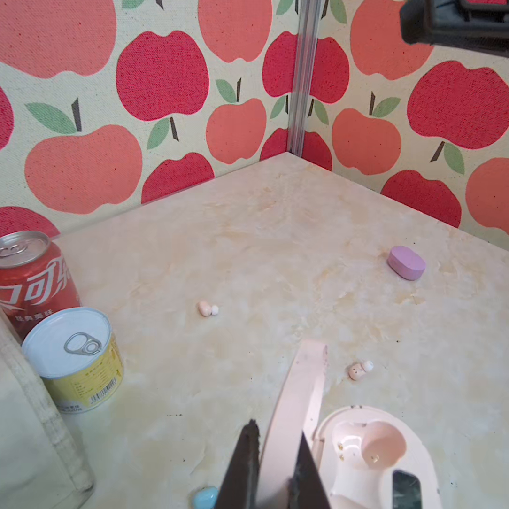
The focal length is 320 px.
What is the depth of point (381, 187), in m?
0.786
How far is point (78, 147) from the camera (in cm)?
51.3
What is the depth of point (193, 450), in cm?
29.2
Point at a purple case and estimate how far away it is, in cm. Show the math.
Location: (405, 262)
Edges: (390, 251), (421, 274)
Apparent size = sqrt((421 - 390)**2 + (274 - 251)**2) = 39 px
Real size ~ 5.8 cm
Depth = focal length * real size / apparent size = 320 * 5.8 / 39 = 47.6 cm
